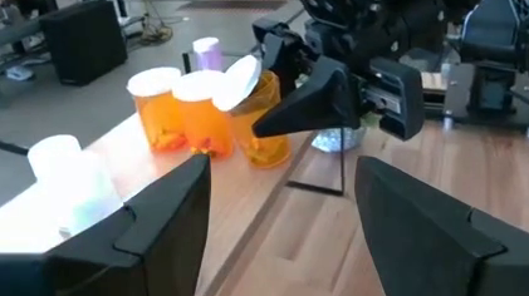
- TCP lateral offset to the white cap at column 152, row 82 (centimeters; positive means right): -9.6
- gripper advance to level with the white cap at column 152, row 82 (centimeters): 23.3
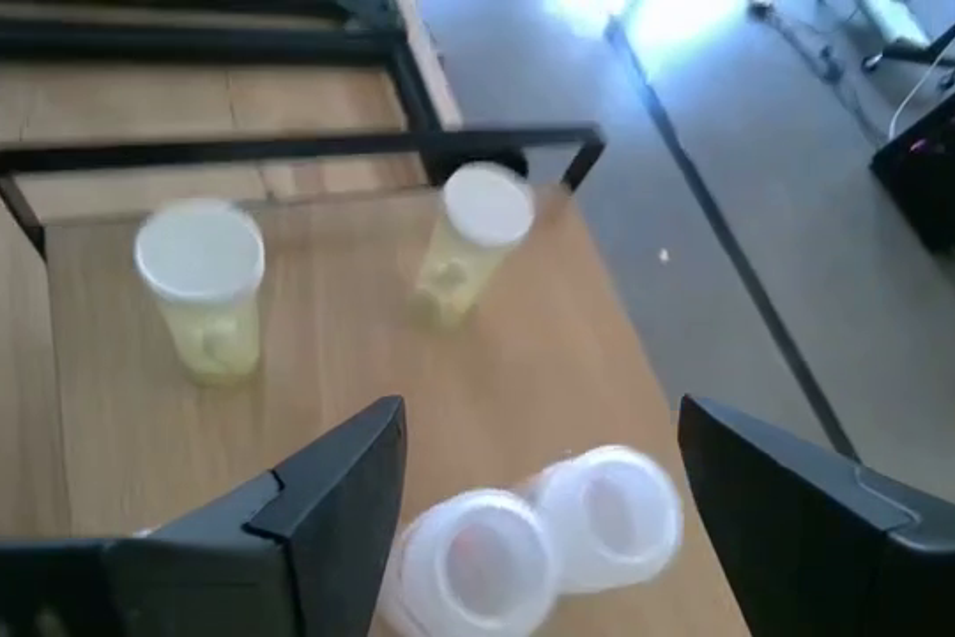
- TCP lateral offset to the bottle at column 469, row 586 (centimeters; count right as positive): -1.6
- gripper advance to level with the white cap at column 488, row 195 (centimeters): 6.8
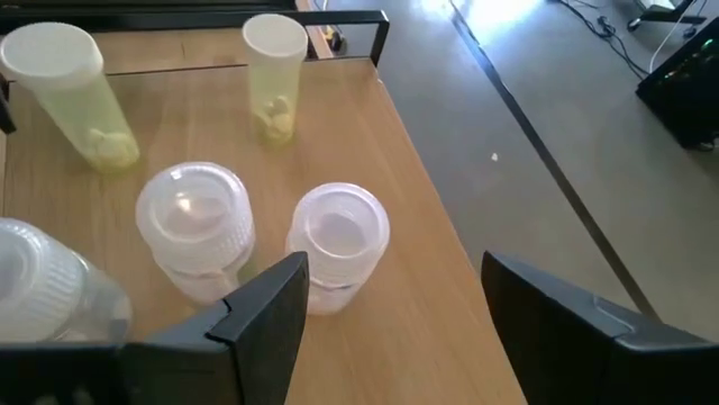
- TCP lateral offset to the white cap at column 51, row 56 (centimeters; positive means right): -11.4
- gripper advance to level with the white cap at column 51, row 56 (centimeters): 3.1
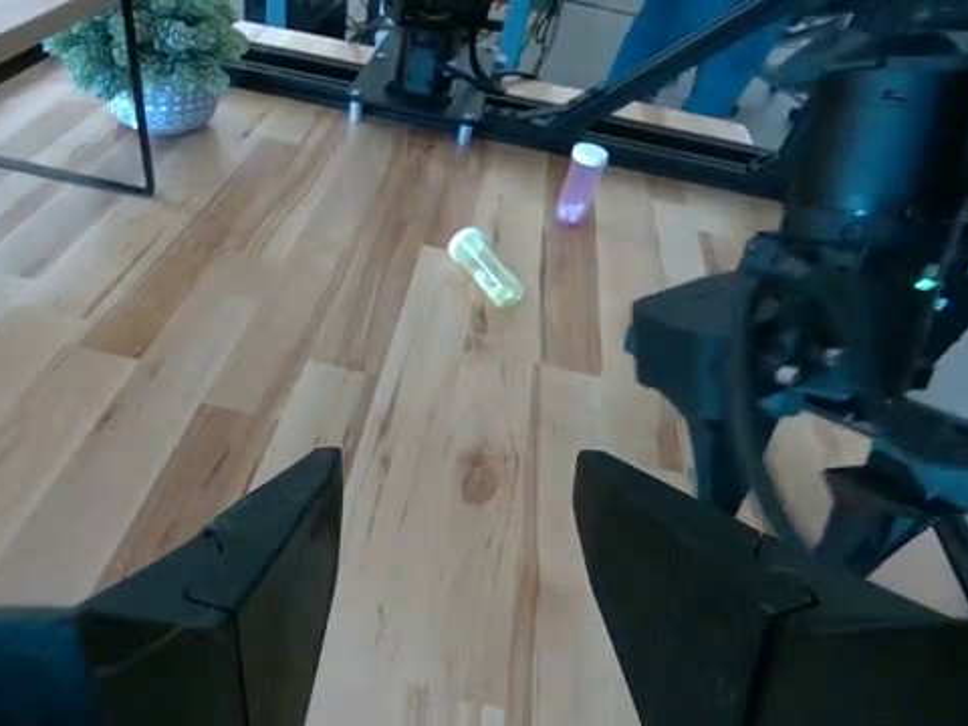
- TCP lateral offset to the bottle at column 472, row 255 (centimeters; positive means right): +3.1
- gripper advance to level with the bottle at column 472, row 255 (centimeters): 36.0
